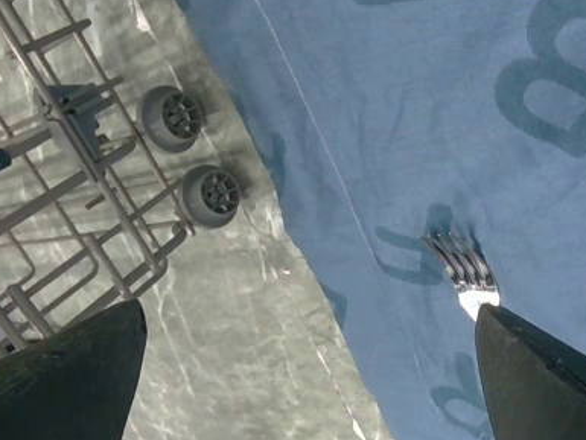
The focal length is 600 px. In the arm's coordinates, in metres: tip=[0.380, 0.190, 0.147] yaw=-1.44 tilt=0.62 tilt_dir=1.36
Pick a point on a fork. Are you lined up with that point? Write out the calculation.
Fork: pixel (474, 279)
Where the gripper would land, going straight down: (498, 121)
Gap right in the picture ~ 0.001 m
Gap up in the picture ~ -0.082 m
Picture right, in the arm's axes = (cos(yaw), sin(yaw)) = (cos(-1.44), sin(-1.44)) = (0.130, -0.991)
Picture up, in the arm's axes = (-sin(yaw), cos(yaw)) = (0.991, 0.130)
Move = gap right * picture right + gap up * picture up = 0.001 * (0.130, -0.991) + (-0.082) * (0.991, 0.130) = (-0.081, -0.012) m
Goal = tip + move = (0.380, 0.190) + (-0.081, -0.012) = (0.299, 0.178) m
Distance to move = sqrt((-0.081)**2 + (-0.012)**2) = 0.082 m
Lined up (within 0.02 m)? 0.082 >= 0.02, so no
